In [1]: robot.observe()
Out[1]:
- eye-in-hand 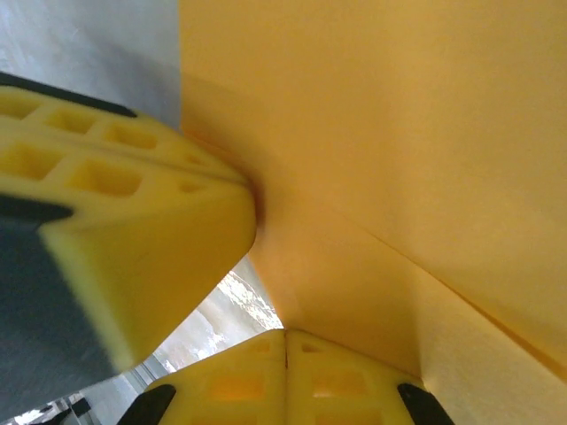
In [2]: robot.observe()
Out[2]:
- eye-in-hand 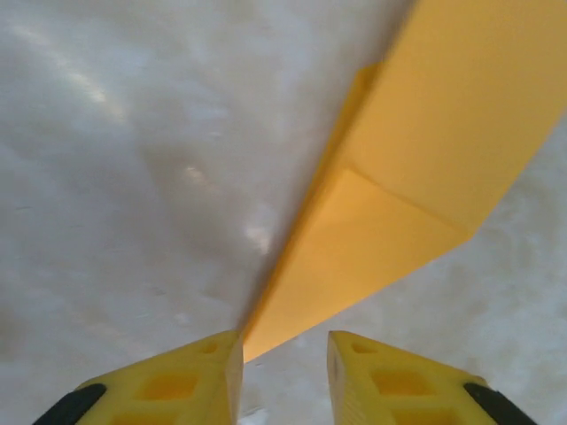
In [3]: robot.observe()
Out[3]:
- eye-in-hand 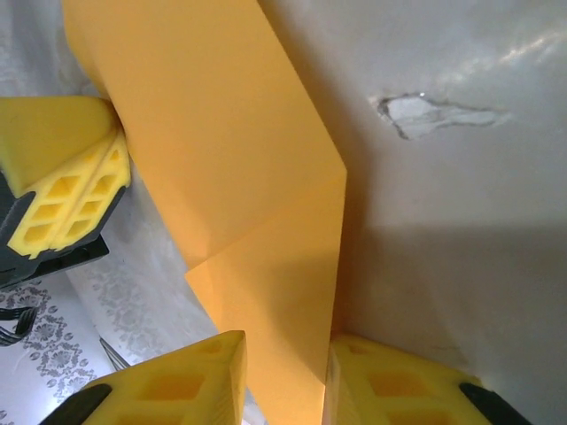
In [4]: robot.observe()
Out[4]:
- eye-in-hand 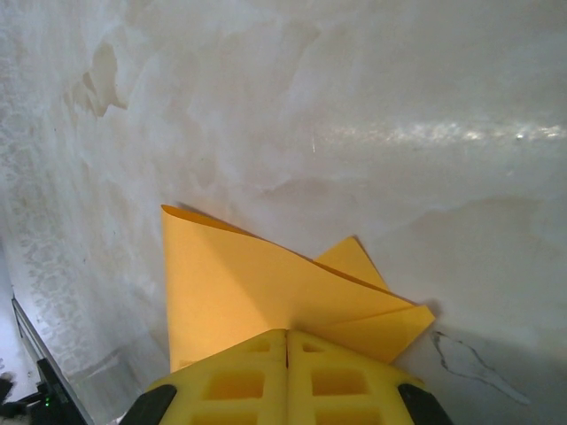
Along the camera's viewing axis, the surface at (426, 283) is 6.4cm out.
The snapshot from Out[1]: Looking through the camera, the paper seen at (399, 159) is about 5.3cm away.
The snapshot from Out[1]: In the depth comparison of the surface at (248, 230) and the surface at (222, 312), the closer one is the surface at (248, 230).
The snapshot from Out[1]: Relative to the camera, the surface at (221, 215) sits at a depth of 6.7cm.
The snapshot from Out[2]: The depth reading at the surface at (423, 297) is 18.0cm.
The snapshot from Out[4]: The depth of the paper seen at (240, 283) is 10.1cm.
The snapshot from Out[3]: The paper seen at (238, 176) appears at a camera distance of 8.7cm.
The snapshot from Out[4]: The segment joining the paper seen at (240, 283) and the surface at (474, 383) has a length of 6.2cm.
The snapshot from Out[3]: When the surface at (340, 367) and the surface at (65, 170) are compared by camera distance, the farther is the surface at (65, 170).
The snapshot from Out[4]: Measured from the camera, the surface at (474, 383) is 6.2cm away.
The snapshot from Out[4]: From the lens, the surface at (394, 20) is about 5.8cm away.
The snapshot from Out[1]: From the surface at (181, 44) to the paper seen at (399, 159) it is 5.5cm.
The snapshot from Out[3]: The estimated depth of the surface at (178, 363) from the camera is 7.2cm.
